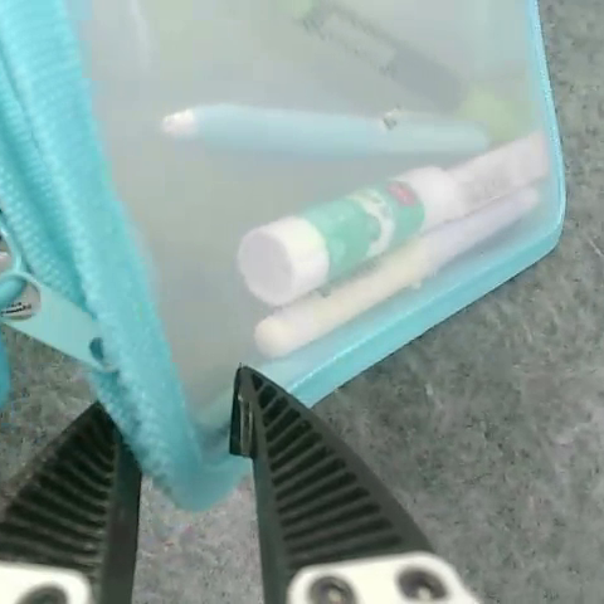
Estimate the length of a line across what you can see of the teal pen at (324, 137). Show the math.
True size ≈ 1.4 cm
Endpoints: (324, 156), (326, 113)
Apparent size = √((326 - 324)² + (156 - 113)²) = 43 px
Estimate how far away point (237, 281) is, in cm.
16.1
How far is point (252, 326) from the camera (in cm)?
16.6
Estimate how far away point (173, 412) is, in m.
0.108
